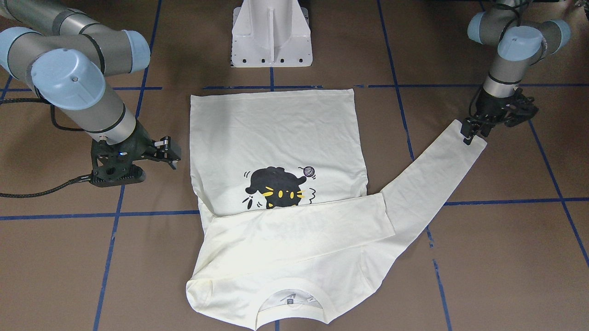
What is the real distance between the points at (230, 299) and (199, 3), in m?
0.999
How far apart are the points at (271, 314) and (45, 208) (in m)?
0.633
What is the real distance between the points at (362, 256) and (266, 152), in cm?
37.7
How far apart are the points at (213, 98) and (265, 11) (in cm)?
29.2
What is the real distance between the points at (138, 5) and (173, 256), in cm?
90.3
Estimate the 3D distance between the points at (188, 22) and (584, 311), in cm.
140.0
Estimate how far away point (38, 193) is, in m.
0.823
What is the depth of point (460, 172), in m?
0.903
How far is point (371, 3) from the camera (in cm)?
119.2
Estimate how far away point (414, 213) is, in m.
0.846
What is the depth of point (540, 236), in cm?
84.3
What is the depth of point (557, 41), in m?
0.725
